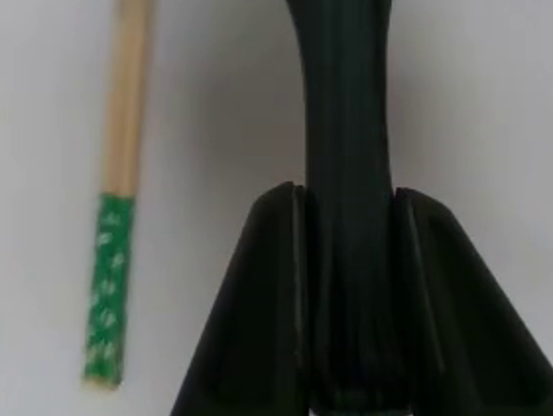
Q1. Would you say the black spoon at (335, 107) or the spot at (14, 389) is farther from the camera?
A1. the spot at (14, 389)

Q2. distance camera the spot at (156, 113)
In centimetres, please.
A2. 26.8 centimetres

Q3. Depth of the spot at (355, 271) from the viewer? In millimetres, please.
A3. 124 millimetres

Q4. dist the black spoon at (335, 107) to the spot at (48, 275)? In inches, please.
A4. 6.7 inches

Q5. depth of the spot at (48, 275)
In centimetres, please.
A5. 26.3 centimetres

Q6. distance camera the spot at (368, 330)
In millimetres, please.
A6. 119 millimetres

